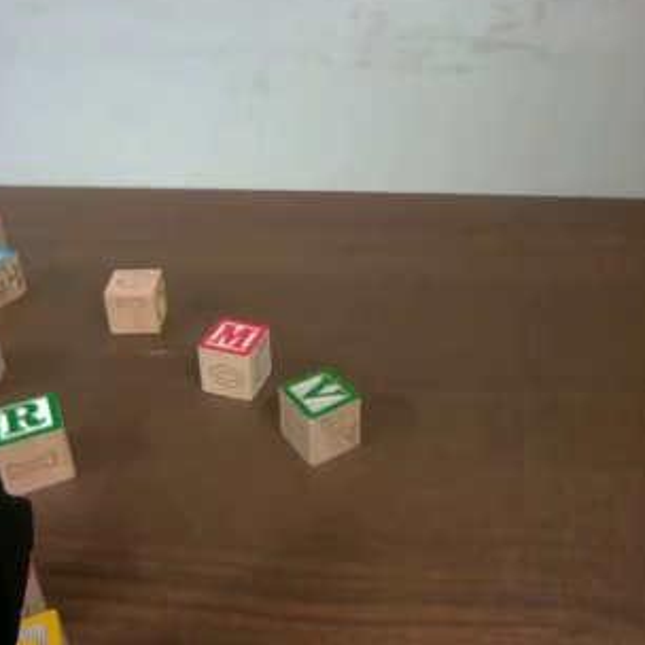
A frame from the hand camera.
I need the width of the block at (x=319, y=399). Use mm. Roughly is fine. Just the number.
42

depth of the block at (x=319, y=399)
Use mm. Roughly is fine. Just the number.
331

